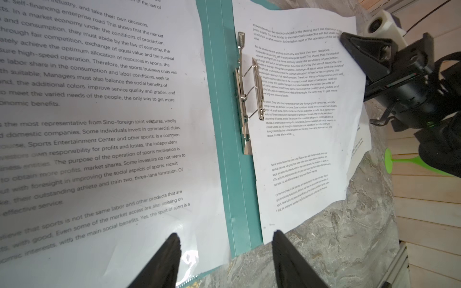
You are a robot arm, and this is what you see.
For alignment with the teal folder, how much vertical motion in the tool frame does the gripper need?
up by 13.9 cm
In gripper-forward terms, how far away is the teal folder from the tips?
17.7 cm
Sideways move to line up with the teal folder, please.
left by 1.0 cm
